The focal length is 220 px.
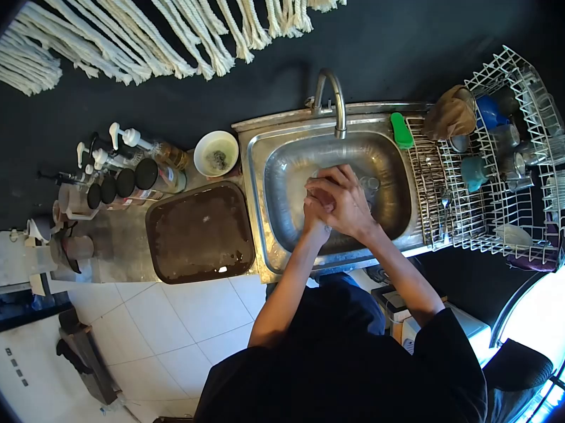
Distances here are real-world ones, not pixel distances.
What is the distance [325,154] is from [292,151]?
0.131 m

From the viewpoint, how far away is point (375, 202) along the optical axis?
2.489 feet

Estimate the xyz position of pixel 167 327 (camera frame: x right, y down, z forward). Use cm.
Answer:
(-98.3, 98.7, 146.4)

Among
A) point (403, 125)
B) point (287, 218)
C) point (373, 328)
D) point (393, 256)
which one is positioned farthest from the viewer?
point (287, 218)

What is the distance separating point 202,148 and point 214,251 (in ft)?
1.127

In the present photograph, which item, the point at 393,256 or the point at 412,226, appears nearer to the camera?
the point at 393,256

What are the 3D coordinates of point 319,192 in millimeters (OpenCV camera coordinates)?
(66, -34, 386)

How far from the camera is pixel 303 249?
15.46 inches

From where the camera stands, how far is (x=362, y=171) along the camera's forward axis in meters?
0.790

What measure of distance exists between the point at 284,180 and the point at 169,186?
1.352 feet

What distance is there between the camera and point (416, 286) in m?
0.320

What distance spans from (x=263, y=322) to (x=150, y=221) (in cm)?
59.3

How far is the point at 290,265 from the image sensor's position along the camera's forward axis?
1.278 feet

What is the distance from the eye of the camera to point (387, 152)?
2.262 ft

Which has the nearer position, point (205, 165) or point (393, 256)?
point (393, 256)

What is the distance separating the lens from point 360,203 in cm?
36.4

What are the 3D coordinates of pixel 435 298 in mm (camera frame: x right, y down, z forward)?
(286, 161, 306)

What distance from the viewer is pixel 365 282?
1259 millimetres

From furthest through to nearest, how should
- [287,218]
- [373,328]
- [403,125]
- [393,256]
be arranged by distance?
1. [287,218]
2. [403,125]
3. [373,328]
4. [393,256]

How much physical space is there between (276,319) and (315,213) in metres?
0.207

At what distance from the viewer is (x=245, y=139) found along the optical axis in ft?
2.189

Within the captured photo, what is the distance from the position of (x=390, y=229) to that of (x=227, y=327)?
1.305m
